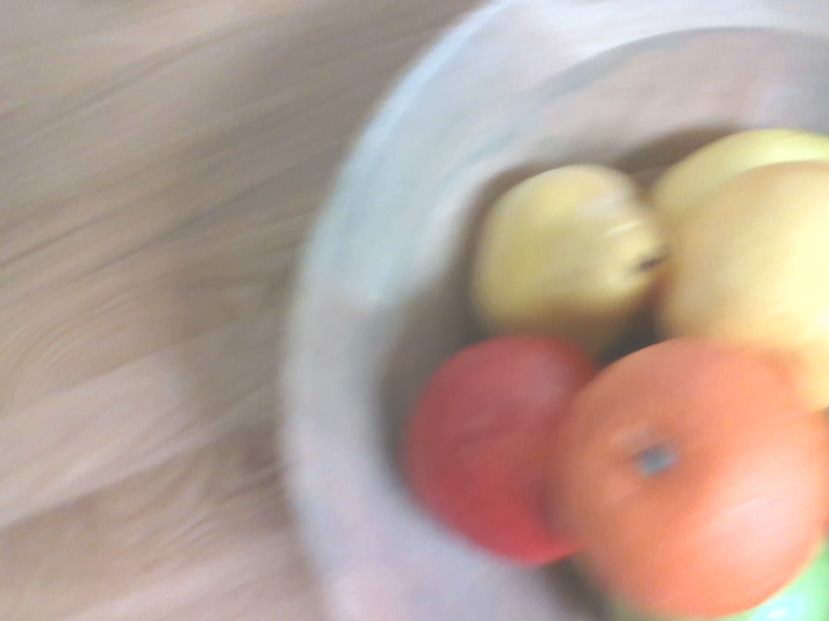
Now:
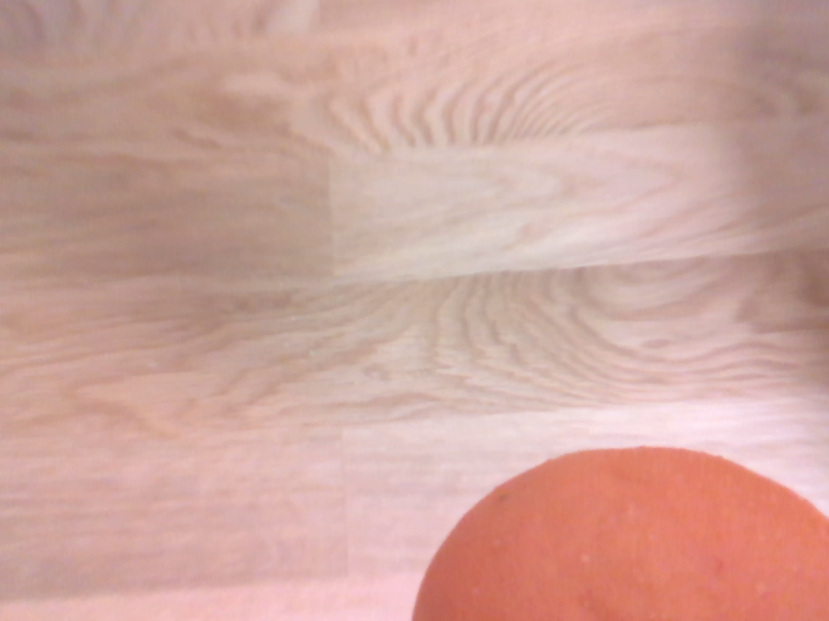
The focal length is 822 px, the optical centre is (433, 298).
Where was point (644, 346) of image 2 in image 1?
[138, 540]
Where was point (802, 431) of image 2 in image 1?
[260, 570]
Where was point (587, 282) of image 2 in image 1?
[89, 503]
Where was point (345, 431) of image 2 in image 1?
out of view
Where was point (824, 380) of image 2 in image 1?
[270, 526]
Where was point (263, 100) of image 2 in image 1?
out of view
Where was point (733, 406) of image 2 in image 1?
[209, 567]
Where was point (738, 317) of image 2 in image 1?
[202, 497]
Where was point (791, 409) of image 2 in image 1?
[250, 555]
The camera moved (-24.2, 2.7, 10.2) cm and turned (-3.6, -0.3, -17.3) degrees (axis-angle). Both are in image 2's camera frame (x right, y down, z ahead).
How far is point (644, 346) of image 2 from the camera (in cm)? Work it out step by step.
Same point in image 1: (138, 540)
Lens distortion: small
With the camera's turn undone = (138, 540) rotated by (3.6, 0.3, 17.3) degrees = (96, 389)
Parallax in x = 96 - 644 = -548 px
Pixels from centre = 96 - 433 = -337 px
Depth = (focal length * move right - pixels from centre * move ahead) / parallax = (822 * (-24.2) - (-337) * 10.2) / (-548) = (-19892.4 - (-3437.4)) / (-548) = -16455 / (-548) = 30.0 cm
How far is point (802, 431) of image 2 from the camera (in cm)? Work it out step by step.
Same point in image 1: (260, 570)
Lens distortion: small
With the camera's turn undone = (260, 570) rotated by (3.6, 0.3, 17.3) degrees = (203, 453)
Parallax in x = 203 - 802 = -599 px
Pixels from centre = 203 - 433 = -230 px
Depth = (focal length * move right - pixels from centre * move ahead) / parallax = (822 * (-24.2) - (-230) * 10.2) / (-599) = (-19892.4 - (-2346)) / (-599) = -17546.4 / (-599) = 29.3 cm
